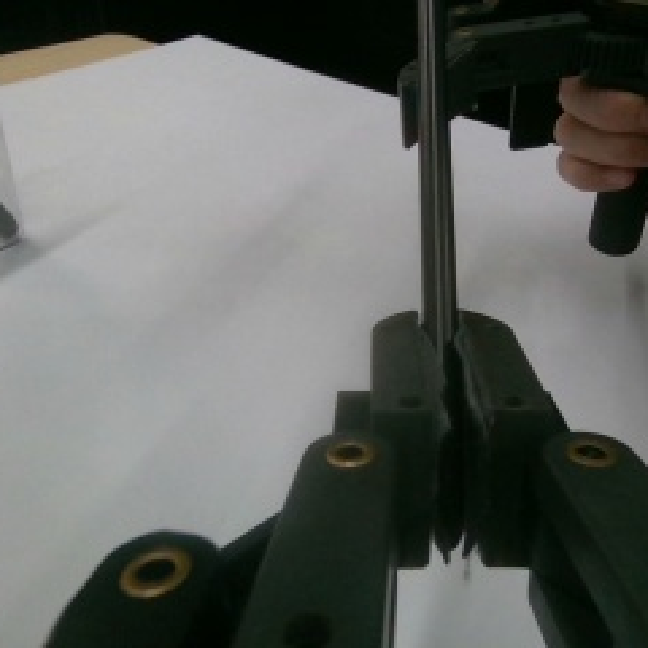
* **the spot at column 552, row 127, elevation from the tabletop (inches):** 3.8
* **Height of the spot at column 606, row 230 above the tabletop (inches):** 2.3
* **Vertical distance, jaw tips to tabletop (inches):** 4.0
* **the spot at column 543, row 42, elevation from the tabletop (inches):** 5.3
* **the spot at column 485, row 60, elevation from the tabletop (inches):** 5.0
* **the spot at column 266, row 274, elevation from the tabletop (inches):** 0.0
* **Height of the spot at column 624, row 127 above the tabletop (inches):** 4.4
